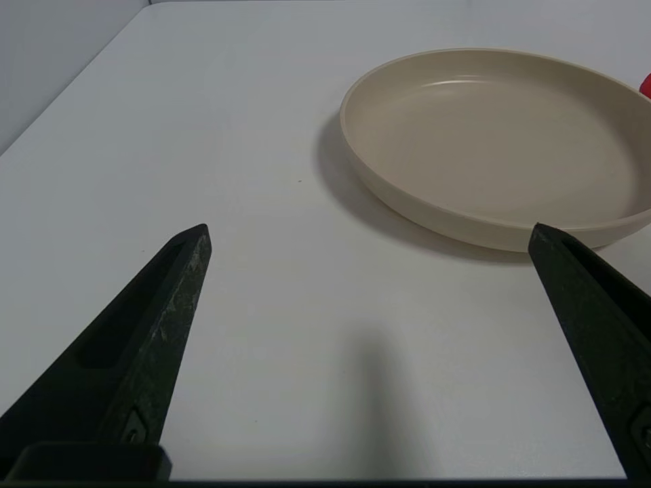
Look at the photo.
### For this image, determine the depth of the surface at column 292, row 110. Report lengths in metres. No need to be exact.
Approx. 0.35 meters

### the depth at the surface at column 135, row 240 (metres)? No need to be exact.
Approx. 0.25 meters

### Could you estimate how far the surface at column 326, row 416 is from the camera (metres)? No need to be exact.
Approx. 0.18 meters

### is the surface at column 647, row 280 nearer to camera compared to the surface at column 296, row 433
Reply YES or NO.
NO

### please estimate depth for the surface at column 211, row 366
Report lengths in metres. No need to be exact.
Approx. 0.20 meters

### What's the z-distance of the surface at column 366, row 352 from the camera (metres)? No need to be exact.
Approx. 0.20 meters

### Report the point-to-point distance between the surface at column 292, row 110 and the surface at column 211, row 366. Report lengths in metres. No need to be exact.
Approx. 0.22 meters

